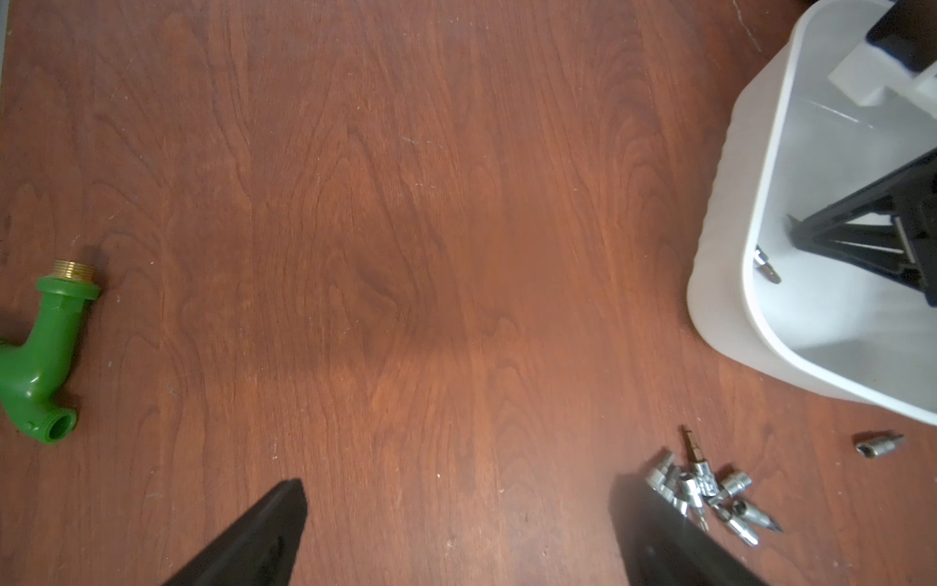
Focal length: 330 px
- distance left right from fingers to the white storage box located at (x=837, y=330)? Use centimeters. Count right as positive.
= 28.6
- What is the forward (approach-axis) distance from the jaw tips to the white storage box? Use centimeters.
= 15.0
